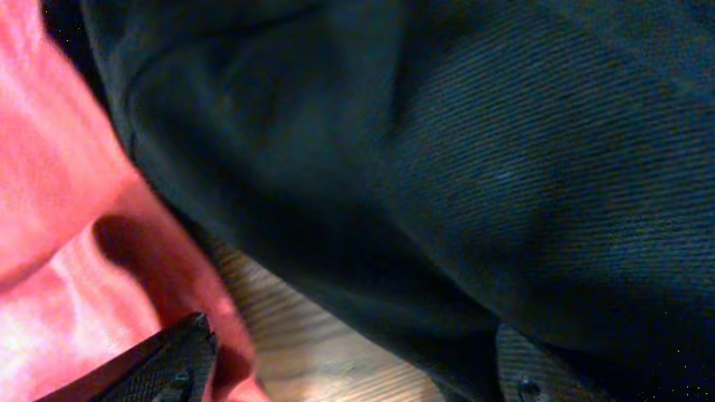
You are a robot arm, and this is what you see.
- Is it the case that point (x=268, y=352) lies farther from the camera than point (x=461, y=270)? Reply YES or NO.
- YES
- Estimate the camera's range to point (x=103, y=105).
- 12 centimeters
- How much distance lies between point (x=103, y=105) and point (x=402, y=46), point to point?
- 10 centimeters
